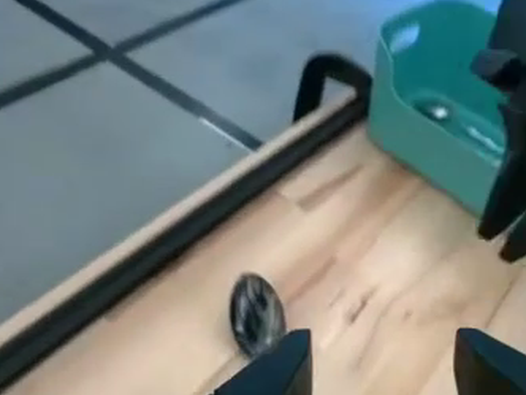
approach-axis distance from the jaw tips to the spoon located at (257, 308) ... 0.261 m
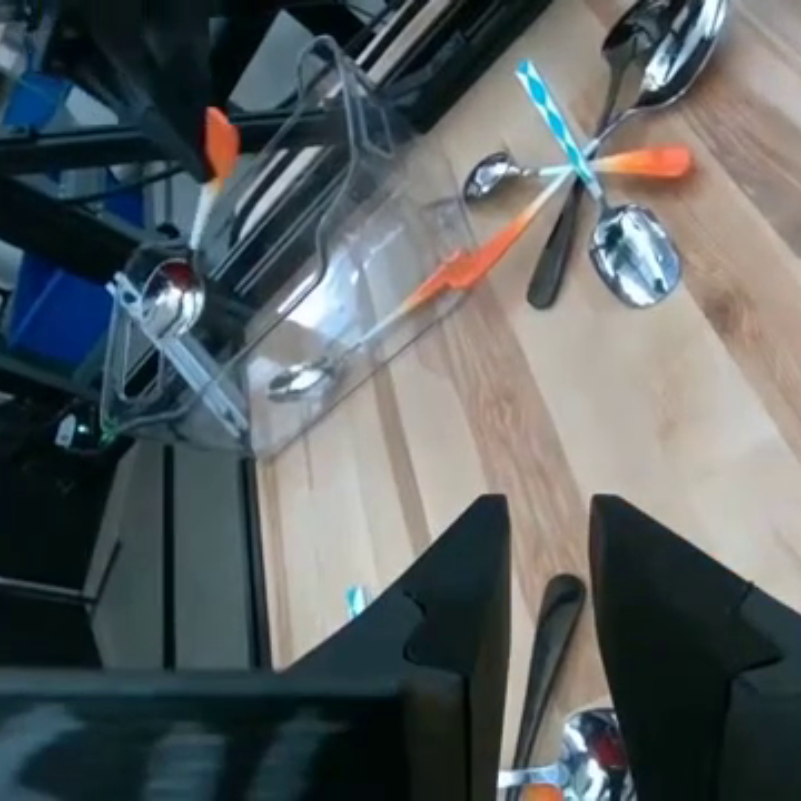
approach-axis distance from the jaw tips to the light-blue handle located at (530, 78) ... 0.346 m
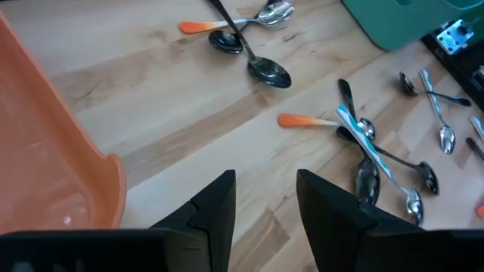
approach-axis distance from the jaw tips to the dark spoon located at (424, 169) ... 0.226 m
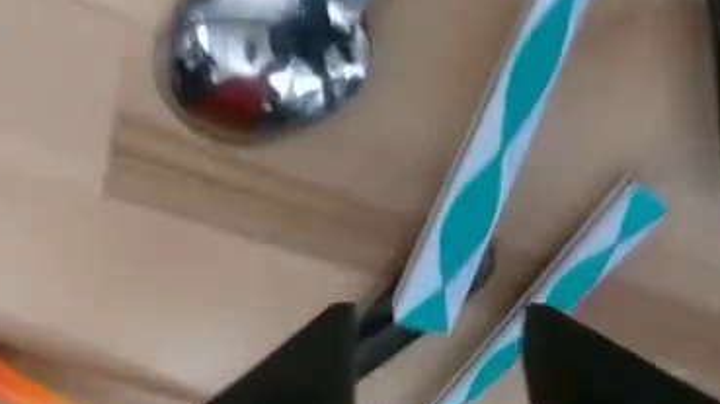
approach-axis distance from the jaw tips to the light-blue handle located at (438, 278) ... 0.038 m
